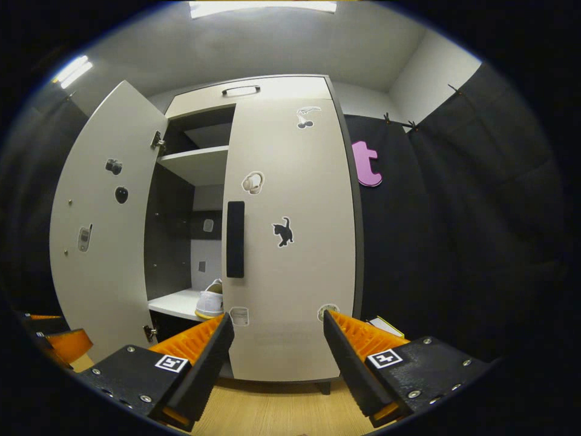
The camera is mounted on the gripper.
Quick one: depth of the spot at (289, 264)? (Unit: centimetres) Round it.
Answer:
34 cm
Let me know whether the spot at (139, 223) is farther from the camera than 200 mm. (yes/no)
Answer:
Yes
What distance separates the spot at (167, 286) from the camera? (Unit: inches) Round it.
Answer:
19 in
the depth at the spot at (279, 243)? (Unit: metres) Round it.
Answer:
0.35 m
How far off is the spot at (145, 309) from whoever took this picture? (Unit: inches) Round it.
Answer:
13 in
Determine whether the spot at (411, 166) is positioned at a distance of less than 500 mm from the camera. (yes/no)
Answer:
No
